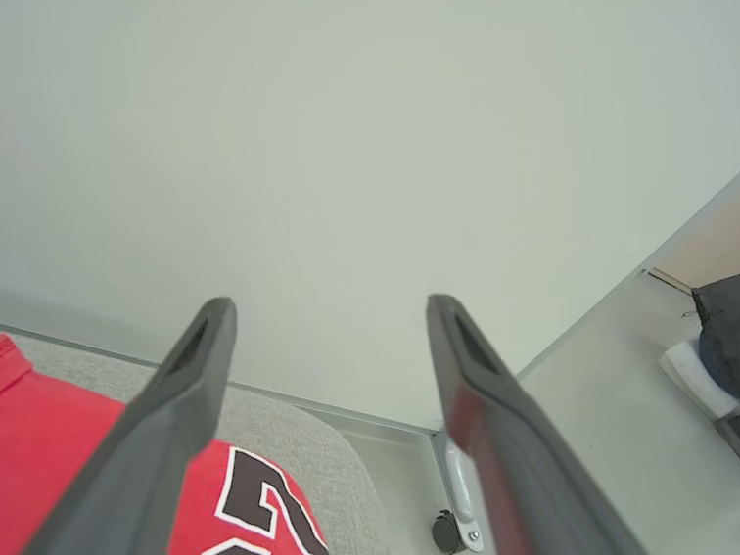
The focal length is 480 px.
How far from the camera would you say the spot at <117, 104> is?
Answer:
approx. 16.9 in
How far from the camera would you say the spot at <526, 187> is?
Answer:
approx. 23.8 in
How far from the camera would you say the spot at <231, 185> is?
Answer:
approx. 20.2 in
How far from the camera would you say the spot at <115, 89> is?
Answer:
approx. 16.5 in
How far from the camera would you say the spot at <692, 94> is?
Answer:
approx. 22.2 in
How far from the camera would you say the spot at <521, 141> is?
Answer:
approx. 22.1 in
Determine the distance from the spot at <51, 144> to the spot at <526, 187>.
Answer:
approx. 20.7 in
